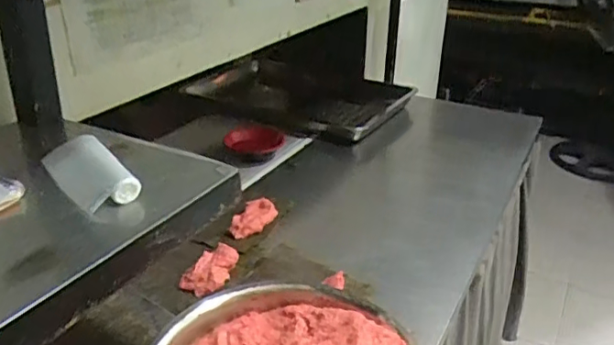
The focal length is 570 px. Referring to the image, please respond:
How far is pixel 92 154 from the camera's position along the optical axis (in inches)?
22.06

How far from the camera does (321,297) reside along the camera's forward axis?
683 mm

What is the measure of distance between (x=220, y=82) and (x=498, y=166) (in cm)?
83.8

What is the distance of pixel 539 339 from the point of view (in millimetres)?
2009

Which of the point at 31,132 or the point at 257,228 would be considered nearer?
the point at 31,132

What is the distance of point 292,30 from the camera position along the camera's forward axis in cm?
125.7

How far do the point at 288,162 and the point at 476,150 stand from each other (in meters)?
0.45

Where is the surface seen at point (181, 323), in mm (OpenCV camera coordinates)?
(-140, 169, 633)

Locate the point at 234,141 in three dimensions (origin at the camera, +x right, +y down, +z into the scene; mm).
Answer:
(-176, -74, 1365)

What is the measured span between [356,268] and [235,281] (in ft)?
1.71

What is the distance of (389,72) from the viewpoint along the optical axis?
5.719 feet

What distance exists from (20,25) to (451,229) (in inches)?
38.07

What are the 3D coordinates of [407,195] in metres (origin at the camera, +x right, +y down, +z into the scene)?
(0.214, 0.050, 1.205)

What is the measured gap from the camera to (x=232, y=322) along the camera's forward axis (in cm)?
67.2

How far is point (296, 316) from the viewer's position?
0.67m

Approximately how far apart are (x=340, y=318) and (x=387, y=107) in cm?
110.6

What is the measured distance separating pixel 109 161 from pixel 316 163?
34.59 inches

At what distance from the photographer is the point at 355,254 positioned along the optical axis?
1339mm

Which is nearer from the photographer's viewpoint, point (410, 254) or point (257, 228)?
point (257, 228)

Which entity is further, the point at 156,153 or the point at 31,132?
the point at 31,132

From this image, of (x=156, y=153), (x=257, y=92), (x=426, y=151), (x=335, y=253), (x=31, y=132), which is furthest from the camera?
(x=257, y=92)

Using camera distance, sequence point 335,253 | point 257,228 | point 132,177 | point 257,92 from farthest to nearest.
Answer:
1. point 257,92
2. point 335,253
3. point 257,228
4. point 132,177

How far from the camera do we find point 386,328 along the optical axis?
0.62m
